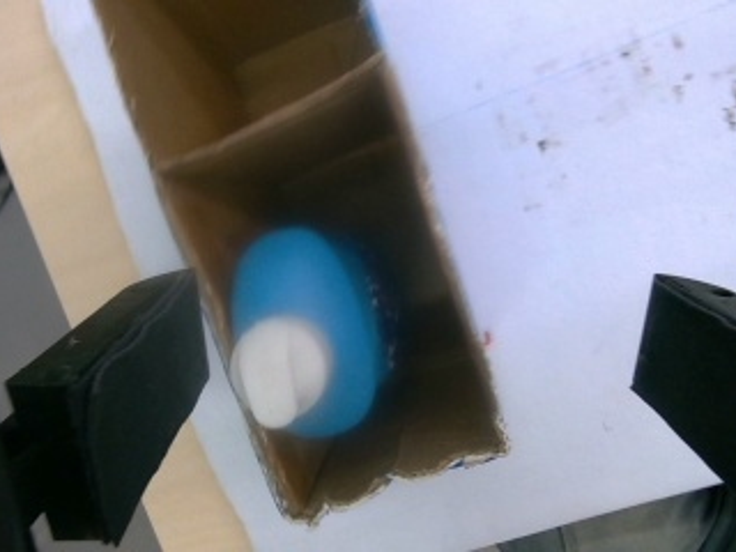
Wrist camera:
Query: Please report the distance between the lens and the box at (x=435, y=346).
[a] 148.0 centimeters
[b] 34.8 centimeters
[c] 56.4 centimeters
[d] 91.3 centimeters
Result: [b] 34.8 centimeters
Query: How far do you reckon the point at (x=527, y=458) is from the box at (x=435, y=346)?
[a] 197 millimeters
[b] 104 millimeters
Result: [b] 104 millimeters
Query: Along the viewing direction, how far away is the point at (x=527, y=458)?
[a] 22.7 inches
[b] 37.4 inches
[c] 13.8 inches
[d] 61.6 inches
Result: [c] 13.8 inches
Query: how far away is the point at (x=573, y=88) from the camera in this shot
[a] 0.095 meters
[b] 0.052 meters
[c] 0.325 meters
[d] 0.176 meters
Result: [c] 0.325 meters
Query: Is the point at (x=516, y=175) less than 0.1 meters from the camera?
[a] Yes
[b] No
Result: [b] No
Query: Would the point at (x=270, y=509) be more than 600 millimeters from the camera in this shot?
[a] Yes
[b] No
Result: [b] No
